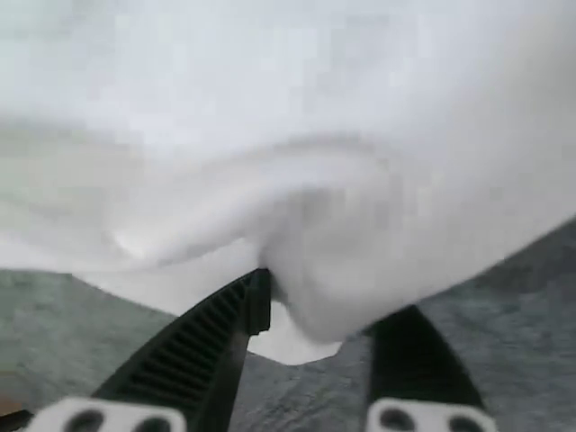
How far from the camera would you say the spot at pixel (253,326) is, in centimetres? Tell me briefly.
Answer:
Estimated at 11.7 cm.
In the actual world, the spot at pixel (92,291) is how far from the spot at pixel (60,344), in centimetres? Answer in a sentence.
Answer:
It's about 4.2 cm.
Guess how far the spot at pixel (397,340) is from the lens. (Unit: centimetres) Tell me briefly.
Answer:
9.7 cm from the camera.
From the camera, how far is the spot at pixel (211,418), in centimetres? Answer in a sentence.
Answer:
The spot at pixel (211,418) sits about 8.5 cm away.
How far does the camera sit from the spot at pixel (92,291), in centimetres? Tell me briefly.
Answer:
Around 13.2 cm.
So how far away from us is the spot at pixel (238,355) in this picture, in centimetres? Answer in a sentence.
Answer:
Its depth is about 10.6 cm.
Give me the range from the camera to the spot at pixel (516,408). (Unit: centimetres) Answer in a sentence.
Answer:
Its depth is about 13.9 cm.
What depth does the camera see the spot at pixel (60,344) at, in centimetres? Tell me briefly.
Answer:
Maybe 15.6 cm.
